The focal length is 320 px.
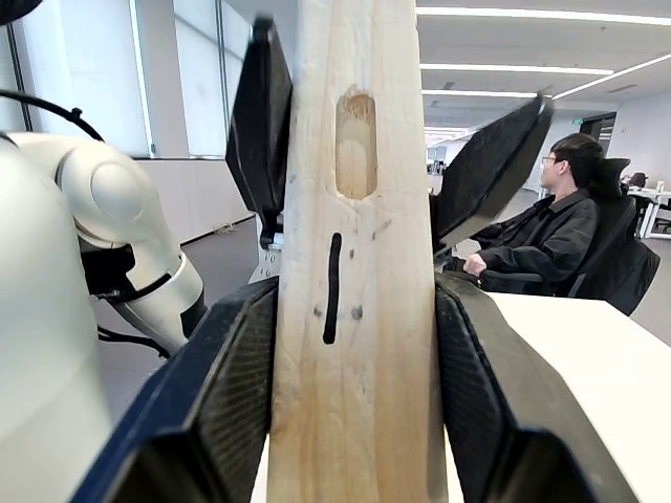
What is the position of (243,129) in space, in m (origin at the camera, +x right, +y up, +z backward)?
(-0.028, 0.036, -0.084)

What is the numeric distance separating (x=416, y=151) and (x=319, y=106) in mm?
31

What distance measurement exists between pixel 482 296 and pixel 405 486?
4.7 centimetres

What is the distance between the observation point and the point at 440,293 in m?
0.079

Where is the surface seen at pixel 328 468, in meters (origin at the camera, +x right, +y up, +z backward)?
(-0.005, -0.046, -0.073)

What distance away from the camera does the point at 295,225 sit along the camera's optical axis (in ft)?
0.281

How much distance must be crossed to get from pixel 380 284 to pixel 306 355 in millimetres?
25

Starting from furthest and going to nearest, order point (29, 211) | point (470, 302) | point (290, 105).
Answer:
point (29, 211) > point (290, 105) > point (470, 302)

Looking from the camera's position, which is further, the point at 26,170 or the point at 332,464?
the point at 26,170

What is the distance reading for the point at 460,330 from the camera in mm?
66

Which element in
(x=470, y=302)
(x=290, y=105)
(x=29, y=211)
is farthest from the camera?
(x=29, y=211)

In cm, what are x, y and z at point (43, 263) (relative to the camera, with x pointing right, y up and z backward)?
(-18.5, 0.1, -19.2)

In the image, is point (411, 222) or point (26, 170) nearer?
point (411, 222)

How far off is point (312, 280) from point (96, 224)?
0.234 meters

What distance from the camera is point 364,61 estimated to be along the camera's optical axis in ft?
0.312

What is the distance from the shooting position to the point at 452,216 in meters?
0.091

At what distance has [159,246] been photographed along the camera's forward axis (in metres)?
0.279

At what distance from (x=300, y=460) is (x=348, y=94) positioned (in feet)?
0.321

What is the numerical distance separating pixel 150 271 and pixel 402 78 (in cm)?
26.8

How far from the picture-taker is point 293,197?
87mm

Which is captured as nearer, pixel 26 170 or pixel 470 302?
pixel 470 302

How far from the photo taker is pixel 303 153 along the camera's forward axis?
89 mm

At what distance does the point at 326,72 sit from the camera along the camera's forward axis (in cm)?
9.4
